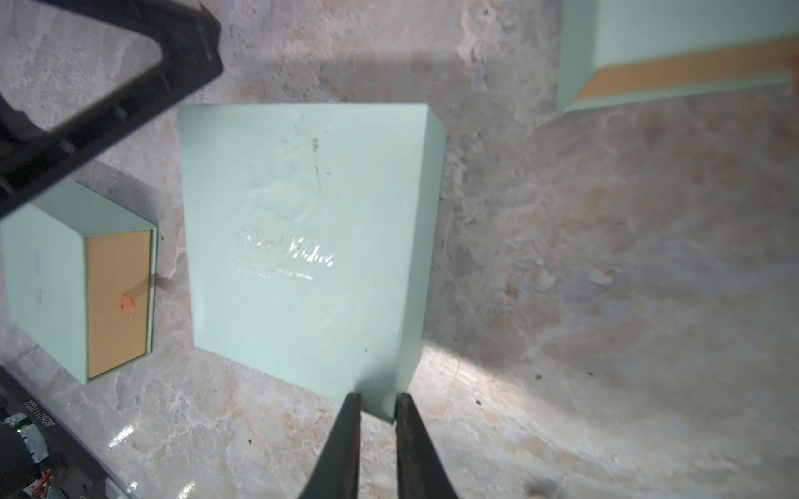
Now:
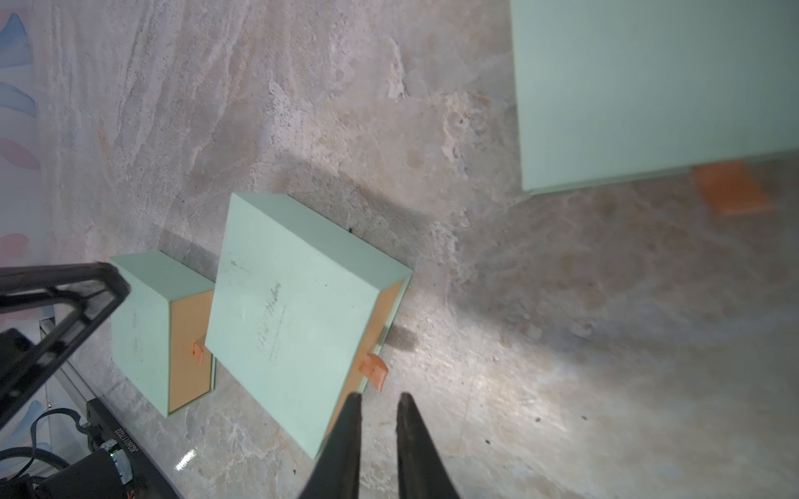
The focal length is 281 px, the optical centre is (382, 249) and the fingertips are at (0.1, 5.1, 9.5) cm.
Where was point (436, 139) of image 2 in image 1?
[451, 36]
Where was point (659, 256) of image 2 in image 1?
[704, 190]
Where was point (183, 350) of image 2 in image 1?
[107, 304]
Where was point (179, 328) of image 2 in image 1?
[100, 275]
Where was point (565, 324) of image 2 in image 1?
[584, 270]
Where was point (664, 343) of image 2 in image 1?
[692, 290]
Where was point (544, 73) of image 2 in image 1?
out of view
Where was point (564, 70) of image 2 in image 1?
out of view
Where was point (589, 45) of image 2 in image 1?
out of view
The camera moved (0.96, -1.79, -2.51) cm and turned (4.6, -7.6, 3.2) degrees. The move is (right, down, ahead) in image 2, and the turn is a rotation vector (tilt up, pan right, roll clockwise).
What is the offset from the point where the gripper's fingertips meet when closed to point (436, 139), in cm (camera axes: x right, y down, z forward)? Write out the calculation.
Match in image 1: (451, 36)
Lens distortion: small
With the camera's turn undone = (451, 36) rotated by (-4.6, 7.6, -3.2) degrees = (475, 58)
Parallax in y = 58 - 139 = -81 px
Pixels from centre = 58 - 249 = -191 px
Depth = (focal length · move down - pixels from centre · move ahead) / parallax = (281 · (-1.79) - (-191) · (-2.51)) / (-81) = (-502.99 - 479.41) / (-81) = -982.4 / (-81) = 12.1 cm
Right of the camera ≈ 2.3 cm
Down from the camera ≈ -4.4 cm
Offset = (right, down, depth) - fingertips = (2.3, -4.4, 12.1) - (0.1, 5.1, 9.5) = (2.2, -9.5, 2.6) cm
Between the fingers? no
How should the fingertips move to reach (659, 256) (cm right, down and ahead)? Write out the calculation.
Match in image 1: (704, 190)
Lens distortion: small
With the camera's turn undone = (704, 190) rotated by (-4.6, 7.6, -3.2) degrees = (795, 183)
Parallax in x = 795 - 659 = 136 px
Pixels from centre = 795 - 382 = 413 px
Depth = (focal length · move right - pixels from centre · move ahead) / parallax = (281 · 0.96 - 413 · (-2.51)) / 136 = (269.76 - (-1036.63)) / 136 = 1306.39 / 136 = 9.6 cm
Right of the camera = (x - centre x) · depth / focal length = (659 - 382) · 9.6 / 281 = 9.5 cm
Down from the camera = (y - centre y) · depth / focal length = (256 - 249) · 9.6 / 281 = 0.2 cm
Offset = (right, down, depth) - fingertips = (9.5, 0.2, 9.6) - (0.1, 5.1, 9.5) = (9.4, -4.9, 0.1) cm
Between the fingers? no
